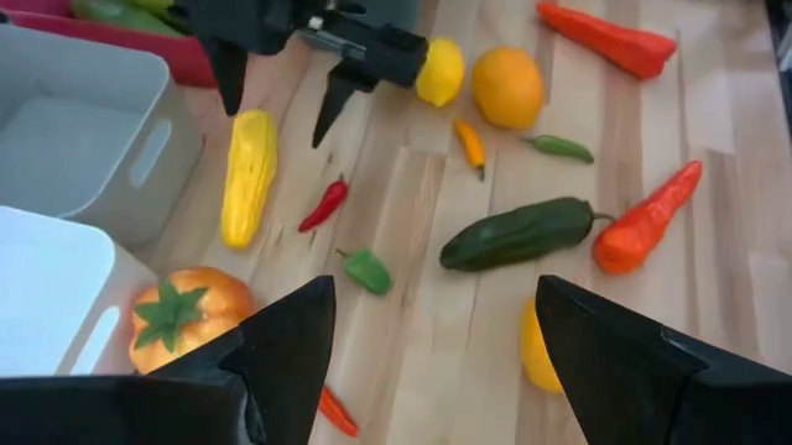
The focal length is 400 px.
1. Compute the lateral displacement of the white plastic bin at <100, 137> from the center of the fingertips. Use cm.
Left: 28.3 cm.
